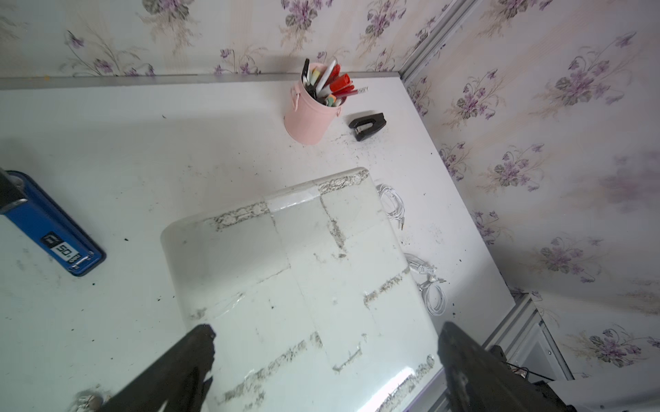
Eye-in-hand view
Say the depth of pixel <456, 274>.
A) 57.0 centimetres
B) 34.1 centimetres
A)

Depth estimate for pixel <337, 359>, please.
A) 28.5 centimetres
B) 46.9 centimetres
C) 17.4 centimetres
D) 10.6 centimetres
C)

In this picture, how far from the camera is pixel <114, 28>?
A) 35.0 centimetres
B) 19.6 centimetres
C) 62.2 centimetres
A)

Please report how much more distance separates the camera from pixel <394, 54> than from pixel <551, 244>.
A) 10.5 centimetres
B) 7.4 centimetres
A)

